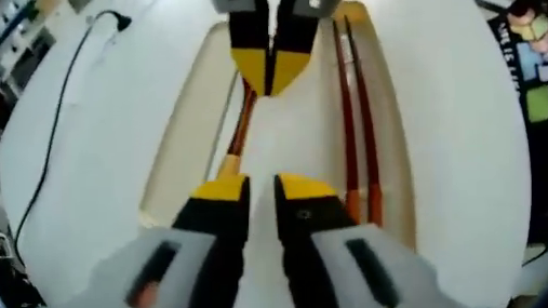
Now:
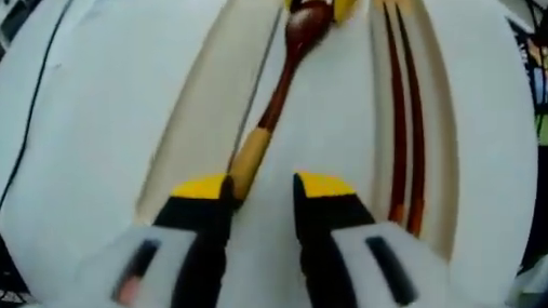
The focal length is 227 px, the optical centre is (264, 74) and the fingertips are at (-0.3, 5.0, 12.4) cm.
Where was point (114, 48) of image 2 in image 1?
[119, 86]
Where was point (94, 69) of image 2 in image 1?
[104, 105]
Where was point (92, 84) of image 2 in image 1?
[103, 117]
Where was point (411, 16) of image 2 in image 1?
[358, 25]
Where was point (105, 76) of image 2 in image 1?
[114, 109]
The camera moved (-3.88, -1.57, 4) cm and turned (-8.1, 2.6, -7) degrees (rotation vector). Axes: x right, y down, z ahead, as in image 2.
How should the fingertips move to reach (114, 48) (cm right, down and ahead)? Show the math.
Match in image 1: (119, 86)
Lens distortion: too large to triangulate
Depth ≈ 21.6 cm
Right of the camera ≈ -17.2 cm
Down from the camera ≈ -3.0 cm
Offset = (right, down, depth) - fingertips = (-17.2, -3.0, 21.6) - (-0.3, 5.0, 12.4) = (-16.9, -8.0, 9.2) cm
Would the fingertips close on that exact spot? no
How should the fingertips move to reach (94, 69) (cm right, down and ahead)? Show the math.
Match in image 1: (104, 105)
Lens distortion: too large to triangulate
Depth ≈ 20.4 cm
Right of the camera ≈ -19.3 cm
Down from the camera ≈ -0.5 cm
Offset = (right, down, depth) - fingertips = (-19.3, -0.5, 20.4) - (-0.3, 5.0, 12.4) = (-19.0, -5.5, 8.0) cm
Would the fingertips close on that exact spot? no
